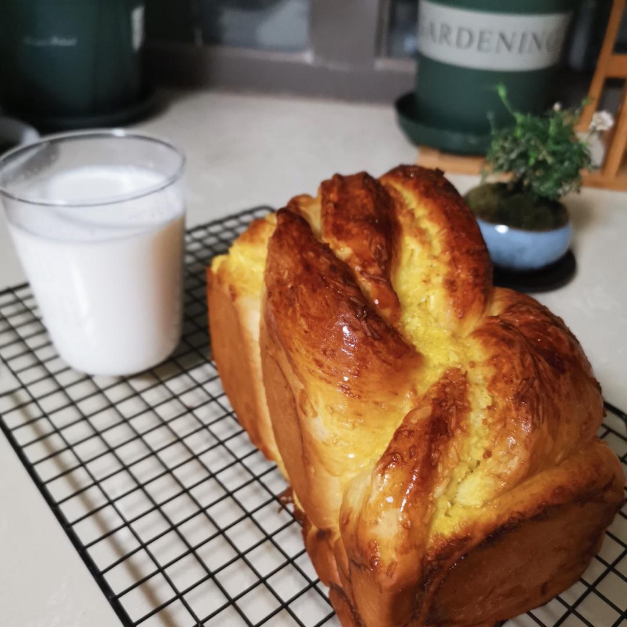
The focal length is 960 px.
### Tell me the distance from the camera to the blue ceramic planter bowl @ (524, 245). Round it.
67 centimetres

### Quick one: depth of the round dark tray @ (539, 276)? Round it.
69 centimetres

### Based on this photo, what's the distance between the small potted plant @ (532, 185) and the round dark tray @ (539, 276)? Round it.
7 centimetres

